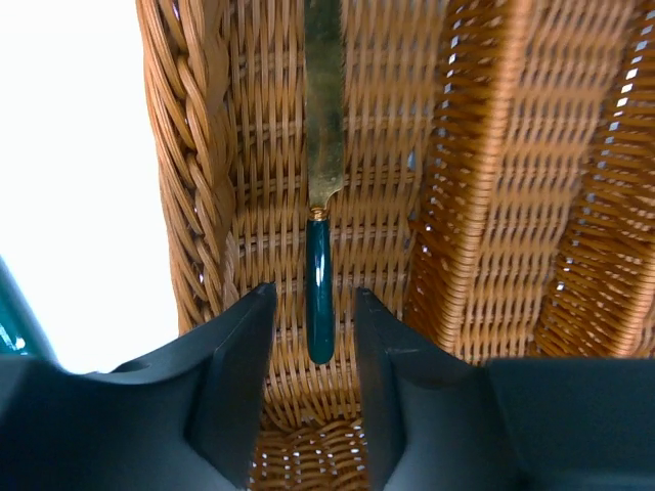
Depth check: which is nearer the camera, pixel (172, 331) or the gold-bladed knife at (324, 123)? The gold-bladed knife at (324, 123).
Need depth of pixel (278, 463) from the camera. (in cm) Around 21.5 centimetres.
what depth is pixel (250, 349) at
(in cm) Around 11.0 centimetres.
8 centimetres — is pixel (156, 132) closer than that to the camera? No.
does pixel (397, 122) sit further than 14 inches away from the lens No.
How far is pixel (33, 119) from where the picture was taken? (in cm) Around 15.7 centimetres.
